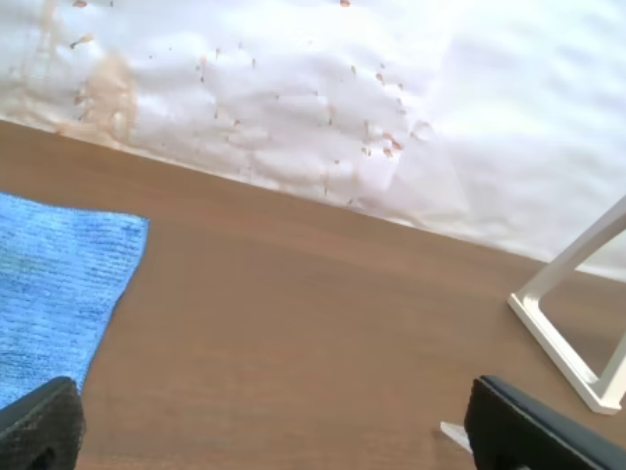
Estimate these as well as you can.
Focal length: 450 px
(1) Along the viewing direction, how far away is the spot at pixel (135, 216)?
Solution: It's 42.2 cm away.
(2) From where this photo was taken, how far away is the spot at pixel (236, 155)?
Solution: About 58.9 cm.
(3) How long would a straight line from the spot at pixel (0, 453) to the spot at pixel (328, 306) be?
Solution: About 37.2 cm.
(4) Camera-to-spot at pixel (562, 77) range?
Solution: Its depth is about 62.3 cm.
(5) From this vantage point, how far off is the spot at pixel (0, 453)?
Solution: Estimated at 6.8 cm.
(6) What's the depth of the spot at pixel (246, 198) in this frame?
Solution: Its depth is about 56.4 cm.
